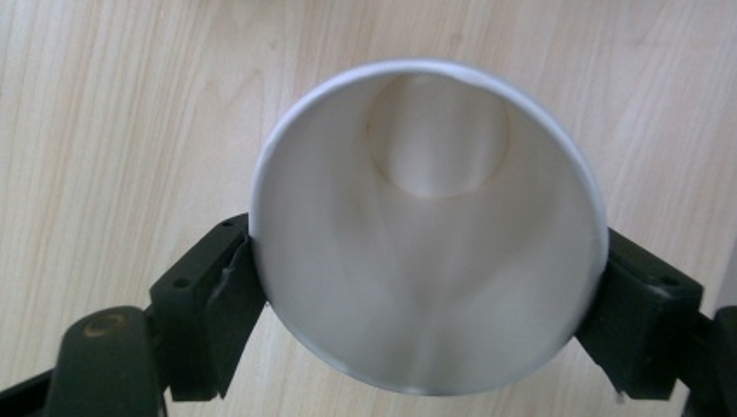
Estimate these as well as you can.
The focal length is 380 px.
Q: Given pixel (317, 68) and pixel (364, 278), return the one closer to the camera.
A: Pixel (364, 278).
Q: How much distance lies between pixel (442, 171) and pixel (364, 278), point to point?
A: 72 mm.
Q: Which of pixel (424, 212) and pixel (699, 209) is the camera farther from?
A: Pixel (699, 209).
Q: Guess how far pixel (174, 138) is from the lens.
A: 182 mm.
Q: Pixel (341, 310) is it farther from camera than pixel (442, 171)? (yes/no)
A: No.
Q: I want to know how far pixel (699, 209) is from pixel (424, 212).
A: 136 mm.
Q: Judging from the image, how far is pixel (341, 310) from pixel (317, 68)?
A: 123 mm.
